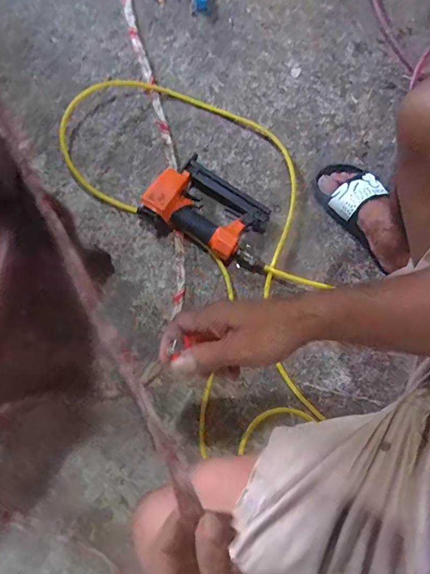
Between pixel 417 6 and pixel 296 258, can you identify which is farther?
pixel 417 6

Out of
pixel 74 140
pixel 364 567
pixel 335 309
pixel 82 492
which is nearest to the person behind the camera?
pixel 335 309

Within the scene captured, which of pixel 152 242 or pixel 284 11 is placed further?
pixel 284 11

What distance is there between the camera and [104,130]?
2.755 feet

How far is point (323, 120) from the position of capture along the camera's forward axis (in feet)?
2.751

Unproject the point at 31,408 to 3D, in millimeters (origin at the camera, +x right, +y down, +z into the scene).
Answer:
(-336, 223, 739)

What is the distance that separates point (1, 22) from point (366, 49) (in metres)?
0.801

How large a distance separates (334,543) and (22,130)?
2.873 ft

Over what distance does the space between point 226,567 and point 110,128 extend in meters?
0.795

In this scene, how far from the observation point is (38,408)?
29.11 inches

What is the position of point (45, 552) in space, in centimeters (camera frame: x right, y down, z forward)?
(-29.9, 46.6, 71.0)

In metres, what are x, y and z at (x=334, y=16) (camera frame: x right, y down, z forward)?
(0.263, -0.594, 0.884)

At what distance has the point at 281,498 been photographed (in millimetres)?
421

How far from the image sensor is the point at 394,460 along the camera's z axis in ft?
1.337

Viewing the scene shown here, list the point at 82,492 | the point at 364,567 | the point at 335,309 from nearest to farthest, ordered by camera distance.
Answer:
1. the point at 335,309
2. the point at 364,567
3. the point at 82,492

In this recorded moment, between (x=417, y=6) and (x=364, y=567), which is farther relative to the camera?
(x=417, y=6)

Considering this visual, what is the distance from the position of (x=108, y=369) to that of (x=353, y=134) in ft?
2.231

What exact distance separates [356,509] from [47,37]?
1.045 m

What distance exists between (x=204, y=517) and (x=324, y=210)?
630mm

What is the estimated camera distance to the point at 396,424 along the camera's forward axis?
42.2cm

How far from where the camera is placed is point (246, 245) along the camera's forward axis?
30.96 inches

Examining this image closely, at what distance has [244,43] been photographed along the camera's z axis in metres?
0.872

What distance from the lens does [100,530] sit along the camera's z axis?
713 millimetres
